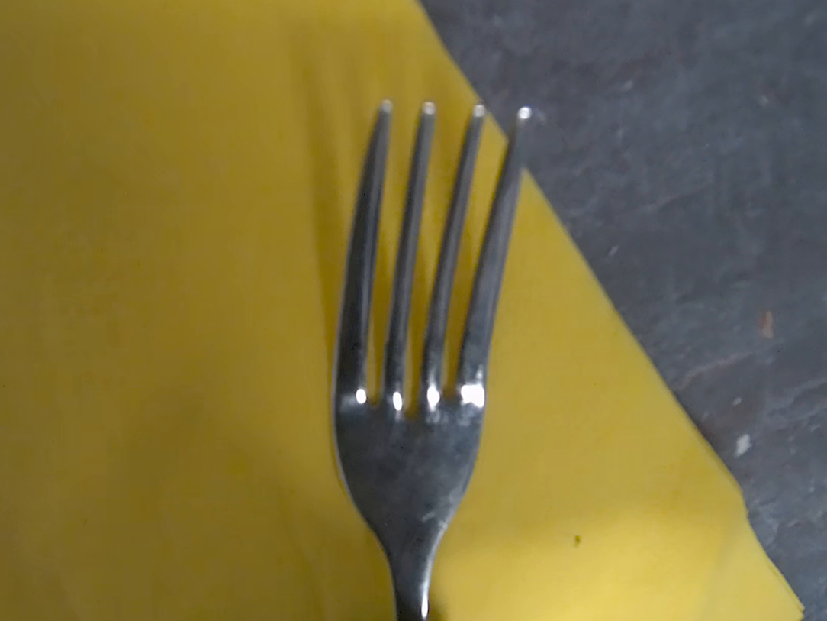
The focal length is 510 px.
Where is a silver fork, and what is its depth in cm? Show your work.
Pixel: (407, 453)
Edge pixels: (339, 463), (469, 481)
Size in the image = √((469 - 339)² + (481 - 463)²) = 131 px
True size ≈ 2.0 cm
Distance = focal length · true size / size in the image = 510 · 2.0 / 131 = 7.8 cm
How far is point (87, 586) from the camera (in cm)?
7.2
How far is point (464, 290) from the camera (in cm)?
7.4
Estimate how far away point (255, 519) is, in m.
0.076
